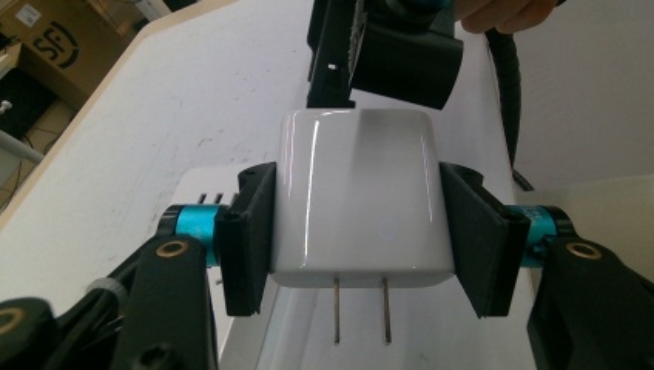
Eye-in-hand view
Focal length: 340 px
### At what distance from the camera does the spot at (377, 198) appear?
I'd say 8.4 cm.

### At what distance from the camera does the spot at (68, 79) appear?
I'd say 217.0 cm.

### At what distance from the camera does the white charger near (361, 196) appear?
I'd say 8.4 cm.

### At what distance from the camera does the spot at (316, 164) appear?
I'd say 8.9 cm.

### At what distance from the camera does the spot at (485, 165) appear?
I'd say 18.9 cm.

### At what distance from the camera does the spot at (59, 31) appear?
I'd say 212.9 cm.

